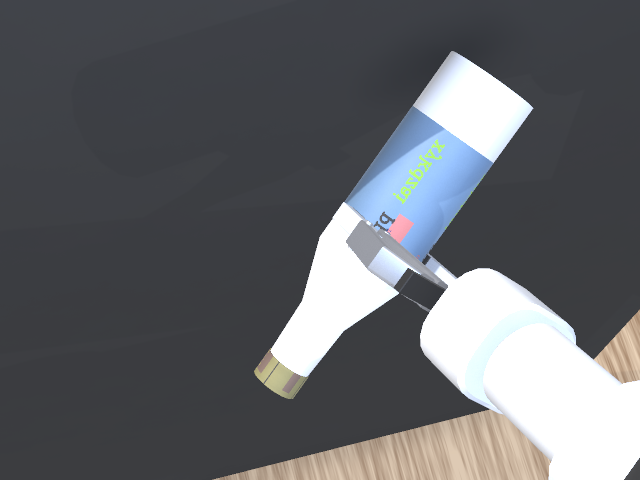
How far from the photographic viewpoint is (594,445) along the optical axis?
51.7 cm

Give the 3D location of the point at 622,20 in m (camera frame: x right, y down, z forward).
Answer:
(0.190, -0.138, 0.745)

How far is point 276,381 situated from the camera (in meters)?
0.730

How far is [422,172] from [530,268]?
510 mm

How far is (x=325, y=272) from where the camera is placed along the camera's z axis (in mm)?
714

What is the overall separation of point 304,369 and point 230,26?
0.220 m

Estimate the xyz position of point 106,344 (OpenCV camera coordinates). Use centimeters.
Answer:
(-18.9, 9.3, 105.3)

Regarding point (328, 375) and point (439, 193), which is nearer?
point (439, 193)

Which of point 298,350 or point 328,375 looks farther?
point 328,375

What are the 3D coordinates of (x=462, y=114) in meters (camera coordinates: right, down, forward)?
(0.083, -0.073, 0.688)

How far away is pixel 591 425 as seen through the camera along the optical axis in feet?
1.715

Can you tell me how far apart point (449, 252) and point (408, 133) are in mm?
379

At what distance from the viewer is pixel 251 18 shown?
2.075 feet

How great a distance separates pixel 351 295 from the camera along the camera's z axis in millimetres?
711

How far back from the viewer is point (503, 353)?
0.592 m

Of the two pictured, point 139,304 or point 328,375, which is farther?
point 328,375

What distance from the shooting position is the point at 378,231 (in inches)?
26.41

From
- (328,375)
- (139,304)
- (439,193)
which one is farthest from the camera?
(328,375)

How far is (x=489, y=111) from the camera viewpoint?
68.8 centimetres

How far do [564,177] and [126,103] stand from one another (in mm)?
427

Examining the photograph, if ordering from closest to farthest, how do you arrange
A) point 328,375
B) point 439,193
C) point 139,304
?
point 439,193
point 139,304
point 328,375

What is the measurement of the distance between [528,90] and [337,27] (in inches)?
7.55

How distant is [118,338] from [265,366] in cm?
34.4
